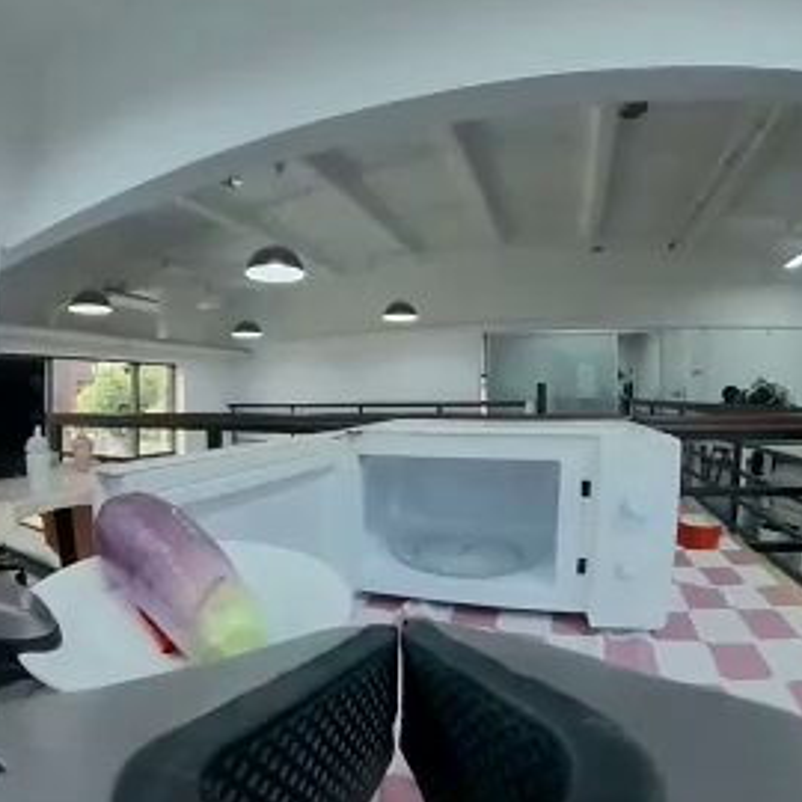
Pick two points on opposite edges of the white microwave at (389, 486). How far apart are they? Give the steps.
Physical size ≈ 25.3 cm
Edges: (388, 594), (391, 422)
Size in the image = sqrt((391 - 388)^2 + (594 - 422)^2) = 172 px
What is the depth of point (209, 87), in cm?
182.0
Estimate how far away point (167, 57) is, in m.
1.93
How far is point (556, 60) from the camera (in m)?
1.33
